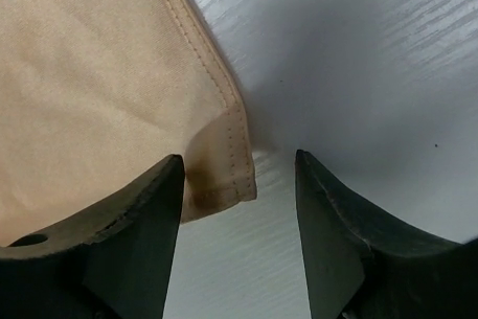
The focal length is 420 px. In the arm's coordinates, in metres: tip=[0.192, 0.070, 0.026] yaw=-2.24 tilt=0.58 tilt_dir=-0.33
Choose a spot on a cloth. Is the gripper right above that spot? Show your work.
Cloth: pixel (70, 68)
Going straight down, the gripper lands at: (242, 157)
Error right in the picture ≈ -0.065 m
Error up in the picture ≈ 0.033 m
Picture right, in the arm's axes = (cos(yaw), sin(yaw)) = (cos(-2.24), sin(-2.24)) = (-0.620, -0.784)
Picture up, in the arm's axes = (-sin(yaw), cos(yaw)) = (0.784, -0.620)
Move = error right × picture right + error up × picture up = -0.065 × (-0.620, -0.784) + 0.033 × (0.784, -0.620) = (0.066, 0.031) m
New position = tip + move = (0.192, 0.070) + (0.066, 0.031) = (0.258, 0.101) m
Distance to move = √(0.066² + 0.031²) = 0.073 m
Lined up (within 0.02 m)? 0.073 ≥ 0.02, so no
